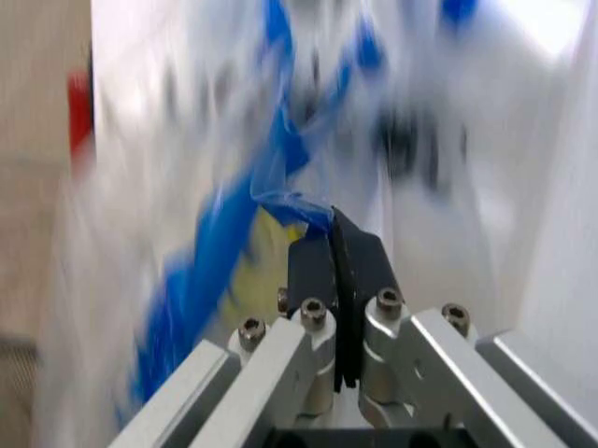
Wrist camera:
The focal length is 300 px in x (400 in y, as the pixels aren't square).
<question>Estimate the camera's range to the spot at pixel x=468, y=228. Answer in centimetres. Roughly is fine.</question>
<answer>16</answer>
<question>The spot at pixel x=391, y=35 or the spot at pixel x=517, y=251: which one is nearer the camera?</question>
<answer>spot at pixel x=517, y=251</answer>
<question>Checking: how far is the spot at pixel x=433, y=242 from my camera right now? Answer in centimetres. Roughly is fine.</question>
<answer>17</answer>
<question>How distant is the spot at pixel x=422, y=188 from the spot at pixel x=504, y=219? Answer in centimetres. Roughly is fine.</question>
<answer>4</answer>
